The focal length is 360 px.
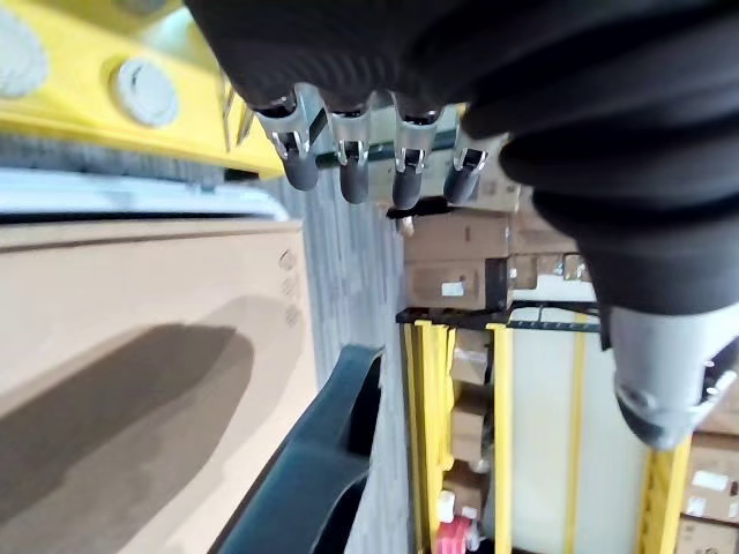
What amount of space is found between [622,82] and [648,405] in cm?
6.5

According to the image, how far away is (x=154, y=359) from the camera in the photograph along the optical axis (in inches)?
9.83

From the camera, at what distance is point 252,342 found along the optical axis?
33.9 cm

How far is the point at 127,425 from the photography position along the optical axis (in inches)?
9.23

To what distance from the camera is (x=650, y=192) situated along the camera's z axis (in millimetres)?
51

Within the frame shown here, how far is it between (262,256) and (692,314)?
0.333 meters

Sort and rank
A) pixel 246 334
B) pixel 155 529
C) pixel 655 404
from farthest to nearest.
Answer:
pixel 246 334 > pixel 155 529 > pixel 655 404

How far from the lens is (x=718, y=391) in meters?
0.069

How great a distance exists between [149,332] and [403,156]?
208 millimetres

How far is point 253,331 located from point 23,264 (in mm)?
175

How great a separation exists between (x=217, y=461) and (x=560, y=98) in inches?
13.61

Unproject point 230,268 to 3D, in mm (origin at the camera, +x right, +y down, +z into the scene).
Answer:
(-126, -26, 309)

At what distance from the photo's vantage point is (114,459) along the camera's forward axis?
228mm

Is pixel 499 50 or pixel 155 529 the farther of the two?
pixel 155 529

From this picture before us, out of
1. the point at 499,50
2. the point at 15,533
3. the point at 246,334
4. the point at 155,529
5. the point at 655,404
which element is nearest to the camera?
the point at 499,50

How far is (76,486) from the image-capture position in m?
0.209

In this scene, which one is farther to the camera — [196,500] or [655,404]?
[196,500]

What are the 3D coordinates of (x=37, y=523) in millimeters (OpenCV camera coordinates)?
(-183, 122, 191)

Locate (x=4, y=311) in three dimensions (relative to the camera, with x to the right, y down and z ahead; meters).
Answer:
(-0.186, 0.006, 0.178)

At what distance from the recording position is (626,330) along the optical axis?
71 millimetres

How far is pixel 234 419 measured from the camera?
0.324 metres

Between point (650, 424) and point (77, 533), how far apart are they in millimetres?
291

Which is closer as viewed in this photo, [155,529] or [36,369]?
[36,369]
